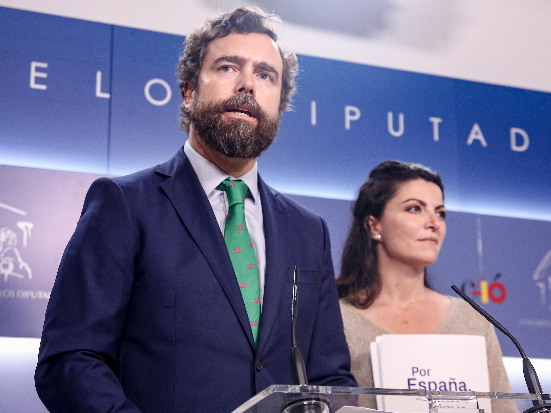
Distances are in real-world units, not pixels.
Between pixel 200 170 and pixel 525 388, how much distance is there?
226 cm

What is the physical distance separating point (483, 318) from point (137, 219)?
177cm

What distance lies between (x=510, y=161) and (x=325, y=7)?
130 centimetres

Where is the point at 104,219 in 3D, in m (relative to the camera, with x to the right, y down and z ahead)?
(-0.44, 0.03, 1.73)

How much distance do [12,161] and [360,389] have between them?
2165 millimetres

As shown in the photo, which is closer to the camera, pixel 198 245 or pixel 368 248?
pixel 198 245

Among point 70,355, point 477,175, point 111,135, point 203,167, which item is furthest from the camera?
point 477,175

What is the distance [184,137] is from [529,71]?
6.97 ft

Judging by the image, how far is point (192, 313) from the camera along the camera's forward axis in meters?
1.71

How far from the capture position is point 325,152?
330 cm

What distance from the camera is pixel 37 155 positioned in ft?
9.27

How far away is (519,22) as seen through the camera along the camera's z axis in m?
3.96

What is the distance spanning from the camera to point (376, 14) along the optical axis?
369cm

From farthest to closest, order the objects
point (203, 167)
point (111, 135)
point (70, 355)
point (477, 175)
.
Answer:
point (477, 175)
point (111, 135)
point (203, 167)
point (70, 355)

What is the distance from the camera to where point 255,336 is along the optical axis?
1777mm

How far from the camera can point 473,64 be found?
150 inches

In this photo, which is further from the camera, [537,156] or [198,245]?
[537,156]

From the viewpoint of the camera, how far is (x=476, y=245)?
3389 mm

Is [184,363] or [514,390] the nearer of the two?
[184,363]

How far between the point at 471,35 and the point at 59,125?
2363mm

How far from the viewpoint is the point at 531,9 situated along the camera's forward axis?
400 centimetres

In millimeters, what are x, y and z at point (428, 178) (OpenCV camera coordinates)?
(724, -133, 3183)

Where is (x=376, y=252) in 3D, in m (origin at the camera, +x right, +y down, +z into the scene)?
(0.47, 0.21, 3.09)
